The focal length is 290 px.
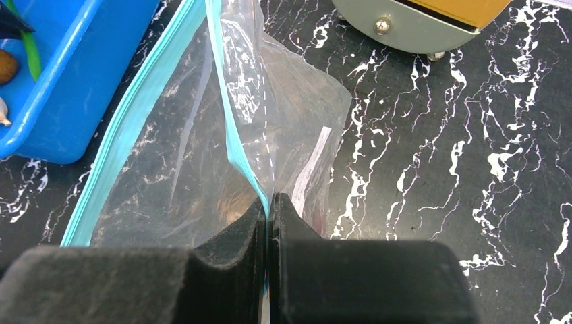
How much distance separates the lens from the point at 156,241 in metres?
0.27

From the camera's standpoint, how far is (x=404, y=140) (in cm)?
40.3

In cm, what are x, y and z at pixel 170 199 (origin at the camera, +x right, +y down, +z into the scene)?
(-11.0, 3.3, 27.7)

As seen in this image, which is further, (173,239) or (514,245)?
(514,245)

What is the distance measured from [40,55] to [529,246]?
2.557ft

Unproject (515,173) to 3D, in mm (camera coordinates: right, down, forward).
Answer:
(298, 11, 377)

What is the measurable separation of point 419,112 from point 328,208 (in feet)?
0.63

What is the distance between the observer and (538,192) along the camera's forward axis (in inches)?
14.45

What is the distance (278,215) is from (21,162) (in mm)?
519

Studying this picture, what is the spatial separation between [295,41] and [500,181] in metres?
0.35

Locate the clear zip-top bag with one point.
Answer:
(189,162)

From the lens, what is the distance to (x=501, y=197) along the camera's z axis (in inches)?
14.54

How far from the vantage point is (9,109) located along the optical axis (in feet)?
1.52

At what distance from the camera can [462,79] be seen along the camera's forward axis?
0.42m

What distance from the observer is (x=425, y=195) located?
1.239 ft

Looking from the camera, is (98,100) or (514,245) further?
(98,100)

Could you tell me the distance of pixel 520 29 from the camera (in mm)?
442

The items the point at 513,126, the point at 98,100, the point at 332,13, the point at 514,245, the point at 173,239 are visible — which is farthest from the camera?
the point at 332,13
